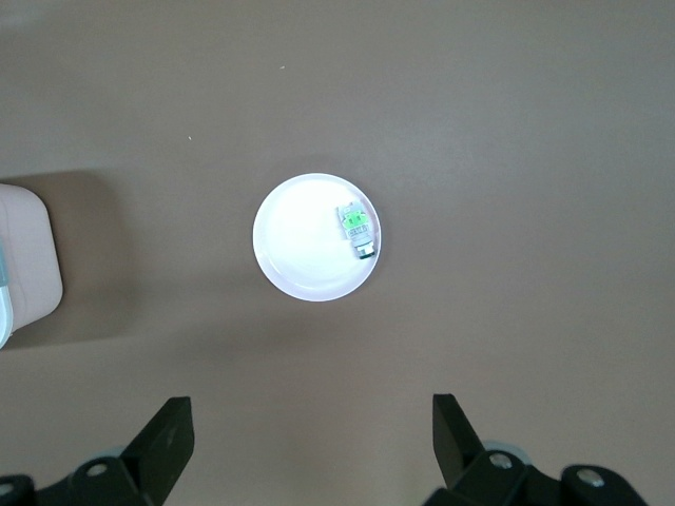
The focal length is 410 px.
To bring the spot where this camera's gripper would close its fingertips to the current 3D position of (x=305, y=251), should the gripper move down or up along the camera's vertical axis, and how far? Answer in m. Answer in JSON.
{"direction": "up", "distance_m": 0.064}

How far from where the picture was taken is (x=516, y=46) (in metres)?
0.57

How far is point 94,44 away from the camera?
576 mm

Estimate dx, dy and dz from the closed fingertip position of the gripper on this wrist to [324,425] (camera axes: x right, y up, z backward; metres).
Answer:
(-0.014, -0.209, -0.475)

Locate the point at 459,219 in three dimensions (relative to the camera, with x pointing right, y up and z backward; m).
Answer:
(0.174, 0.051, -0.597)

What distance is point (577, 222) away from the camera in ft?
1.95

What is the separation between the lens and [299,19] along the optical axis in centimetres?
56.7

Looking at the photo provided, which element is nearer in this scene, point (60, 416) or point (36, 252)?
point (36, 252)

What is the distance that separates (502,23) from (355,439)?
25.58 inches

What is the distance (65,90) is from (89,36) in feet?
0.27

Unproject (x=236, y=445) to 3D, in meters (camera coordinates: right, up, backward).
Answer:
(-0.165, -0.304, -0.646)

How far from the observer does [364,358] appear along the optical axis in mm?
625

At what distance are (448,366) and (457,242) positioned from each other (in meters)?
0.19

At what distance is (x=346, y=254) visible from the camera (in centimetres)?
59.9

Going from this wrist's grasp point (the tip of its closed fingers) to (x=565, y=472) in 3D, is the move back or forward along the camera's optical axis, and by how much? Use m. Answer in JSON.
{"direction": "back", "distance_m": 0.067}

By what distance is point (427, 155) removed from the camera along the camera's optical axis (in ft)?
1.92

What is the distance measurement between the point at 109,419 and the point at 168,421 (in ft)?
2.10

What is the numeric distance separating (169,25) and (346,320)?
49.5cm

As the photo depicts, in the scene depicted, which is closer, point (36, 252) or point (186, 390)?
point (36, 252)

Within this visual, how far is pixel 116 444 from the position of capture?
0.65 m

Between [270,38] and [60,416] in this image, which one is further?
[60,416]

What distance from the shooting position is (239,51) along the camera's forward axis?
573 mm

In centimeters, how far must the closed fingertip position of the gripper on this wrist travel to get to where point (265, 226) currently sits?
45.0

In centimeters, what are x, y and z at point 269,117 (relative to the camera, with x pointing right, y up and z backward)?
(-10.1, 19.7, -58.4)

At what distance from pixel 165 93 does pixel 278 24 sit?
0.621 feet
